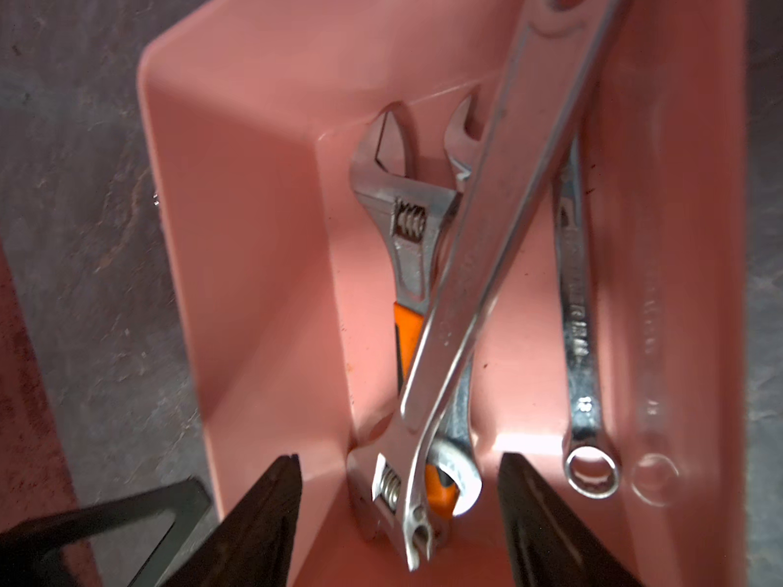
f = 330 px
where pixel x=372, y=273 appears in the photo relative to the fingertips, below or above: above
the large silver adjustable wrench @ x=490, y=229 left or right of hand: right
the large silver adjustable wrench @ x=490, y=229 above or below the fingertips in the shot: above
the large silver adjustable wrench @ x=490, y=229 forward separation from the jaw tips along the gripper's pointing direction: 1.4 inches
